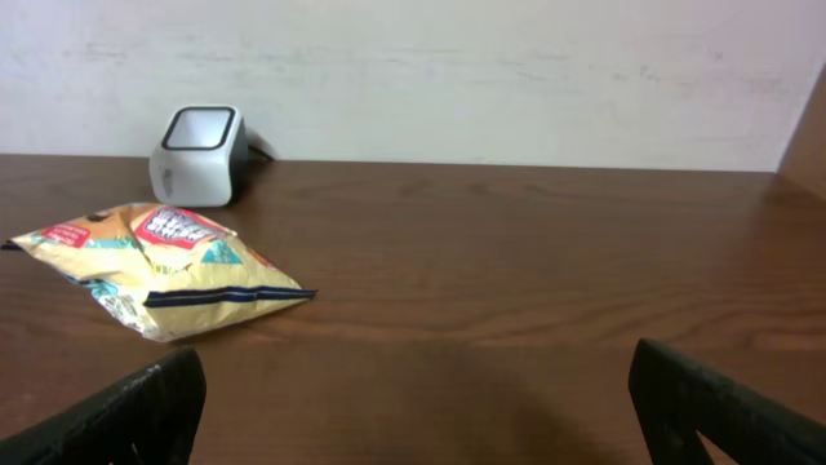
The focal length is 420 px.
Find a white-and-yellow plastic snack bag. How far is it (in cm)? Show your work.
Location: (168, 266)
Opposite edges: (122, 321), (200, 215)
Apparent span = sqrt((200 - 122)^2 + (321 - 215)^2) = 132 px
Actual span: about 9.8 cm
Distance = focal length * actual span / apparent span = 420 * 9.8 / 132 = 31.2 cm
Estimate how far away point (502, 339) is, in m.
0.33
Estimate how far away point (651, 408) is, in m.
0.09
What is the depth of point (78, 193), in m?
0.52
